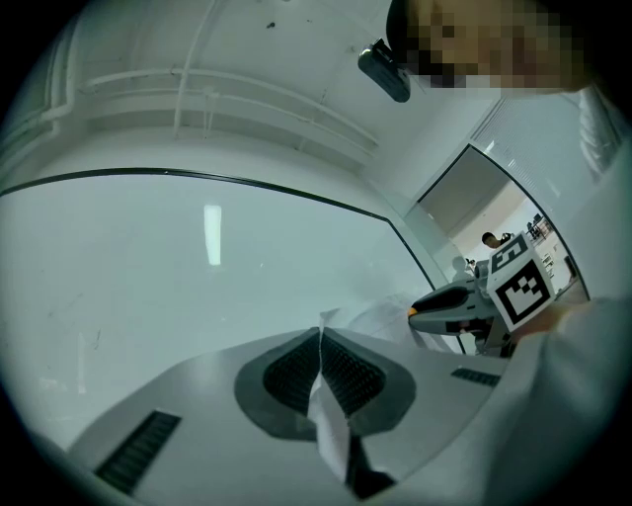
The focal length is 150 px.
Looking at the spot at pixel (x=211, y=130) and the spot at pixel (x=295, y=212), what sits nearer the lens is the spot at pixel (x=295, y=212).
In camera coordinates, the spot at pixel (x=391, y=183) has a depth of 68.9 inches.
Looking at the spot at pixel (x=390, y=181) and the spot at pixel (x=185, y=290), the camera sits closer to the spot at pixel (x=185, y=290).
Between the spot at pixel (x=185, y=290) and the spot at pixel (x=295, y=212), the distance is 7.0 inches.
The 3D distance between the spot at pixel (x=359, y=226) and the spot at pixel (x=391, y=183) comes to 75.3 inches.
